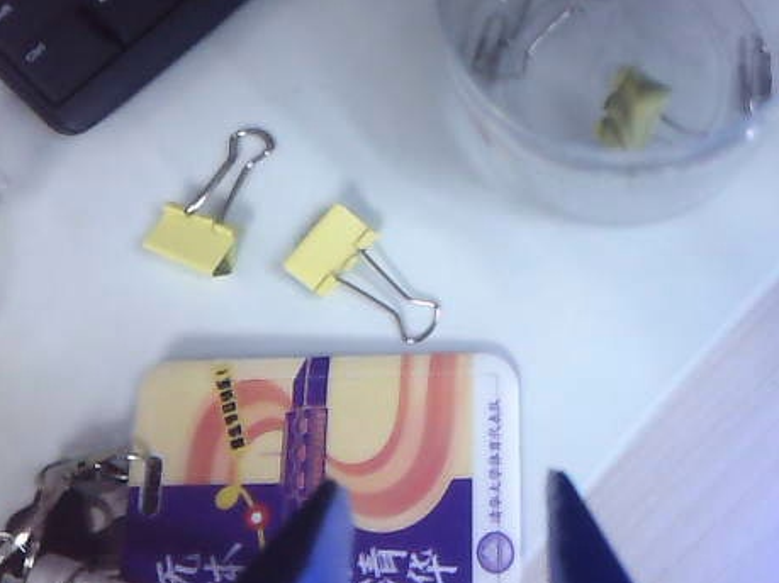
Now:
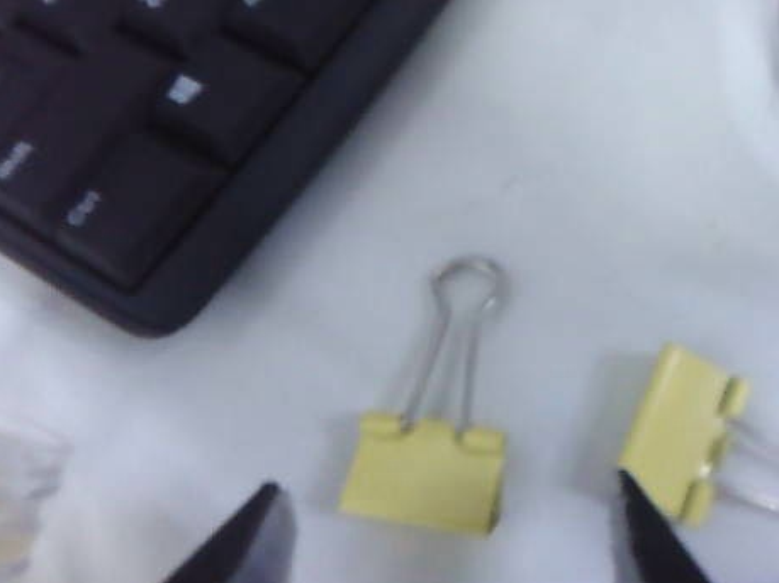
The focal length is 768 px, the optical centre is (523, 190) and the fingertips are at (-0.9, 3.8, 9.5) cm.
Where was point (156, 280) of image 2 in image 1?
[71, 103]
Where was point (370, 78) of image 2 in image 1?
[221, 8]
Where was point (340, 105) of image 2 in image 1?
[198, 21]
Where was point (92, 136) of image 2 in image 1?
[47, 9]
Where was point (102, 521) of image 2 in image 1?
[24, 228]
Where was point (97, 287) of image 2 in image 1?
[38, 99]
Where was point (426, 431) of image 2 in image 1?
[199, 218]
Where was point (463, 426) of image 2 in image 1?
[218, 220]
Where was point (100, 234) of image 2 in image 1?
[43, 70]
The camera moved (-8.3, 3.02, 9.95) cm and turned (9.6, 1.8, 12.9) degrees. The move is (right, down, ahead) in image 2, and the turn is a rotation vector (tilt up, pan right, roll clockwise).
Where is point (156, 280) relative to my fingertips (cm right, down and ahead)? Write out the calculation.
In image 1: (71, 103)
Lens distortion: small
Corrected for the turn = (71, 103) rotated by (-9.6, -1.8, -12.9) degrees = (41, 339)
Parallax in x = 41 - 156 = -115 px
Pixels from centre = 41 - 523 = -482 px
Depth = (focal length * move right - pixels from centre * move ahead) / parallax = (768 * (-8.3) - (-482) * 9.95) / (-115) = (-6374.4 - (-4795.9)) / (-115) = -1578.5 / (-115) = 13.7 cm
Right of the camera = (x - centre x) * depth / focal length = (156 - 523) * 13.7 / 768 = -6.5 cm
Down from the camera = (y - centre y) * depth / focal length = (280 - 190) * 13.7 / 768 = 1.6 cm
Offset = (right, down, depth) - fingertips = (-6.5, 1.6, 13.7) - (-0.9, 3.8, 9.5) = (-5.6, -2.2, 4.2) cm
Between the fingers? no
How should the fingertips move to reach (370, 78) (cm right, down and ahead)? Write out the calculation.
In image 1: (221, 8)
Lens distortion: small
Corrected for the turn = (221, 8) rotated by (-9.6, -1.8, -12.9) degrees = (180, 211)
Parallax in x = 180 - 370 = -190 px
Pixels from centre = 180 - 523 = -343 px
Depth = (focal length * move right - pixels from centre * move ahead) / parallax = (768 * (-8.3) - (-343) * 9.95) / (-190) = (-6374.4 - (-3412.85)) / (-190) = -2961.55 / (-190) = 15.6 cm
Right of the camera = (x - centre x) * depth / focal length = (370 - 523) * 15.6 / 768 = -3.1 cm
Down from the camera = (y - centre y) * depth / focal length = (78 - 190) * 15.6 / 768 = -2.3 cm
Offset = (right, down, depth) - fingertips = (-3.1, -2.3, 15.6) - (-0.9, 3.8, 9.5) = (-2.2, -6.1, 6.1) cm
Between the fingers? no
